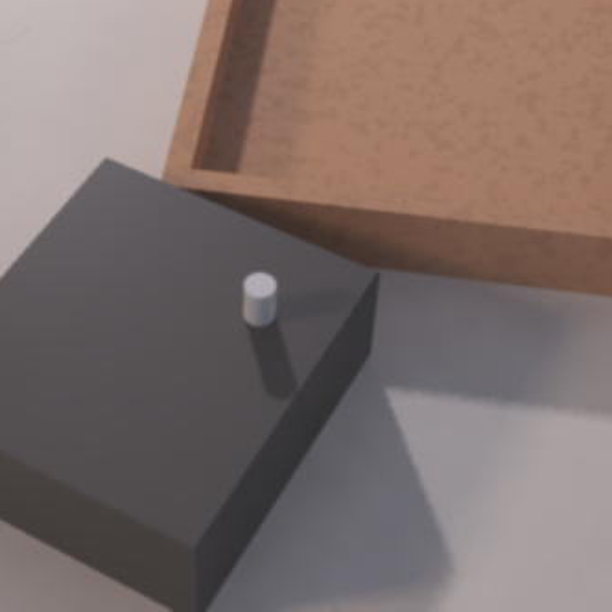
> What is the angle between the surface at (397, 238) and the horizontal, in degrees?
90°
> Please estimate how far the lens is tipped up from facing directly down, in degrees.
39°
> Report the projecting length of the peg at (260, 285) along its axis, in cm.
1 centimetre
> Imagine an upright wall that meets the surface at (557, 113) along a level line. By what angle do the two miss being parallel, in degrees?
90°
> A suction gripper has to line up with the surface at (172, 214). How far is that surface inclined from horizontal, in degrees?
0°
